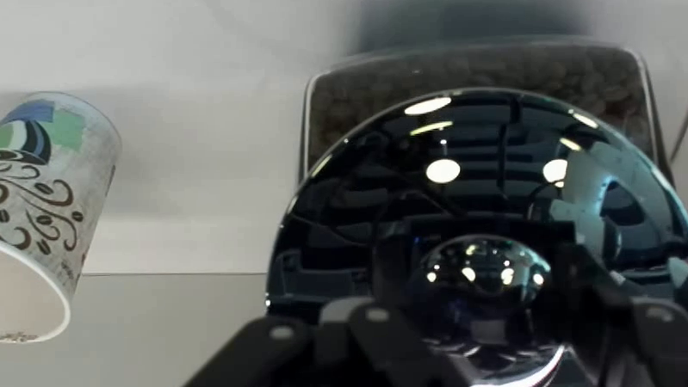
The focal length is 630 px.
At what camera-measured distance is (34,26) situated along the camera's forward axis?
1.065 ft

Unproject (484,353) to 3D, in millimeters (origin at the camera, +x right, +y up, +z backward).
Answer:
(40, -45, -176)

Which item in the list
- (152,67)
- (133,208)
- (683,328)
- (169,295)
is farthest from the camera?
(169,295)

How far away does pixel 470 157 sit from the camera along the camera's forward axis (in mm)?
185

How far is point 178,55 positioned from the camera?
12.89 inches

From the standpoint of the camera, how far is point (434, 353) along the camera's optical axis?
10.5cm

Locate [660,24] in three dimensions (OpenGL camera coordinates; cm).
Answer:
(14.4, 7.7, -28.7)

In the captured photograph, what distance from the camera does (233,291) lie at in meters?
0.445

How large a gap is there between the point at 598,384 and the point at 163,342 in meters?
0.342

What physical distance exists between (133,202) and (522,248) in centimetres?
29.6

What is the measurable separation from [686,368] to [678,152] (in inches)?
10.86

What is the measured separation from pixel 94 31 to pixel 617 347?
0.948 feet

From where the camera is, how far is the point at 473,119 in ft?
0.609

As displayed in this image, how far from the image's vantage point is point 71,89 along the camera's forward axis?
0.350 m

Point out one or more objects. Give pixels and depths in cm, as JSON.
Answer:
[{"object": "paper cup", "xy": [10, 202], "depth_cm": 29.0}]

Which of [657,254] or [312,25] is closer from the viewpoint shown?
[657,254]

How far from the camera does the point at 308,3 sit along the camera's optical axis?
300 millimetres

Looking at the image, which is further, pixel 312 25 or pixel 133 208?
pixel 133 208
